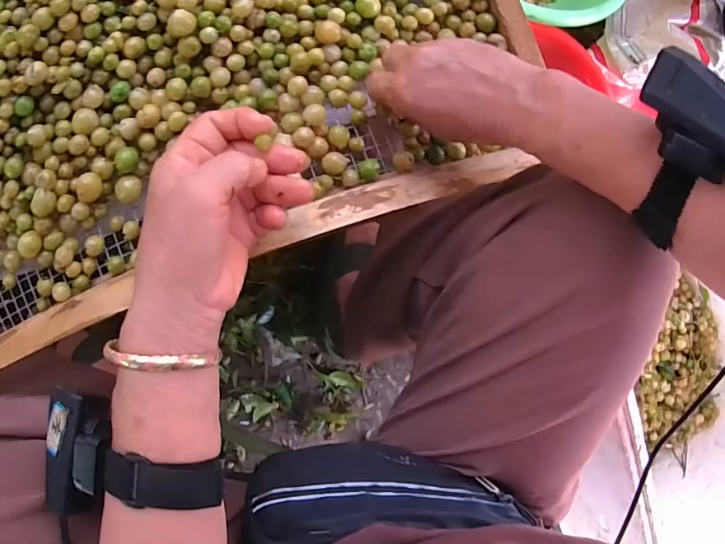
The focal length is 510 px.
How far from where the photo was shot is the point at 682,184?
0.685 ft

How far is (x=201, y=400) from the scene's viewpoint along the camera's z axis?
0.803 feet

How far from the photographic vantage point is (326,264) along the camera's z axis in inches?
23.84

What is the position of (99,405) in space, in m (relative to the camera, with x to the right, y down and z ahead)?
(-0.140, 0.064, 0.236)

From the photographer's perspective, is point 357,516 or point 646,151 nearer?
point 646,151

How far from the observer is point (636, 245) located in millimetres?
265

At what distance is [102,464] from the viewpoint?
22.2 cm

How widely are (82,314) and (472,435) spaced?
27.7 cm

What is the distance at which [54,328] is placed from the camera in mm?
296

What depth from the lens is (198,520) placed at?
238 mm

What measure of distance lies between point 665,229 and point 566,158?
0.064 meters

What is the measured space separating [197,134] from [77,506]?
21.0 cm

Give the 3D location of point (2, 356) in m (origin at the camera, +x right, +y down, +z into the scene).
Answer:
(-0.258, 0.046, 0.292)

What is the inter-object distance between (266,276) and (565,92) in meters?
0.436

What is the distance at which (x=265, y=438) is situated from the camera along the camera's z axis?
2.073ft

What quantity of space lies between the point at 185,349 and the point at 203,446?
0.052m

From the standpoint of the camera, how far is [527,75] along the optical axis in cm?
26.4

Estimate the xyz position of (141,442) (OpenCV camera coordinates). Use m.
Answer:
(-0.109, 0.078, 0.219)

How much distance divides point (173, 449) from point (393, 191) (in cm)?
21.2
